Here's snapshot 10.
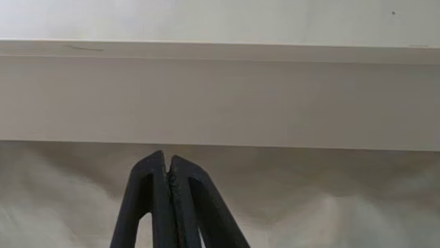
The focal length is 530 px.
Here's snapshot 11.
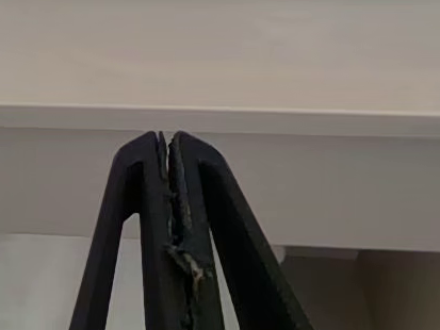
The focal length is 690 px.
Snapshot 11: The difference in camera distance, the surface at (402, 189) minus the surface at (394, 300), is -16.1in.
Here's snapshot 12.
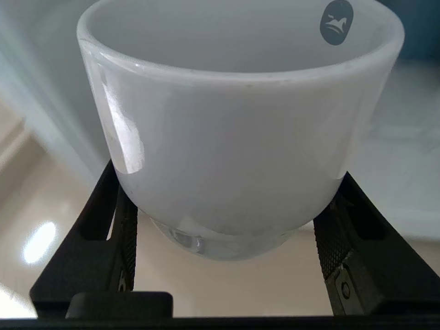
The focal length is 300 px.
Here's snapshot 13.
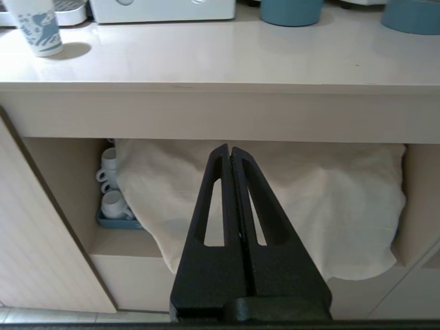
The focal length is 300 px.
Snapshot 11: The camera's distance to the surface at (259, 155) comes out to 14.4in.
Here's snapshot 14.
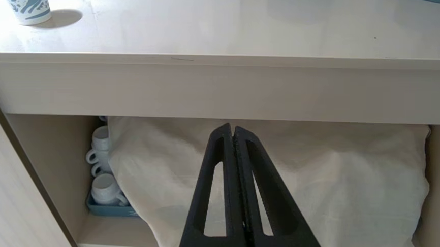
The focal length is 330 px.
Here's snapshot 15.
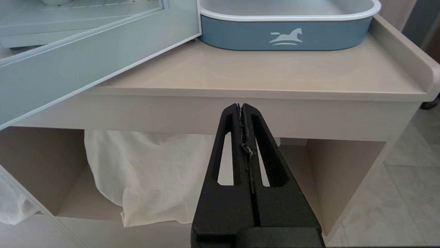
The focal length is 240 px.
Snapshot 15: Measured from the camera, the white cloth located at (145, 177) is 26.9in away.
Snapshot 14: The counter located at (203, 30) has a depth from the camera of 19.4in.
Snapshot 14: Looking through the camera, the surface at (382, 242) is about 29.5in away.
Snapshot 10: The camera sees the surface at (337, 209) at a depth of 28.4in.
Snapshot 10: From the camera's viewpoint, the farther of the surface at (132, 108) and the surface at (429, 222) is the surface at (429, 222).
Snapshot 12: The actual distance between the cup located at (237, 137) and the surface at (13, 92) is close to 5.4in.
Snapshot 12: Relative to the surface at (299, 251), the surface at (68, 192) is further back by 1.9in.
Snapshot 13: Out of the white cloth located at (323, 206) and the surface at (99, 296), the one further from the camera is the surface at (99, 296).
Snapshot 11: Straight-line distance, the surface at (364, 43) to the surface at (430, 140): 2.7in.
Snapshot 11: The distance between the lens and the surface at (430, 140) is 14.4in.
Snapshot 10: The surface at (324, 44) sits 17.7in from the camera.
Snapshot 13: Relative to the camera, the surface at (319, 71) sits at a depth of 17.8in.
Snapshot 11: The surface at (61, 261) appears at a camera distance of 22.2in.
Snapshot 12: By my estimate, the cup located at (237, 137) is 2.2in from the camera.
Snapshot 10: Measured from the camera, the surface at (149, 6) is 19.1in away.
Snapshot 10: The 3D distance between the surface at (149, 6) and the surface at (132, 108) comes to 3.6in.
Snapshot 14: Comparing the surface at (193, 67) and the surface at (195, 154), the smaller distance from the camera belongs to the surface at (193, 67).
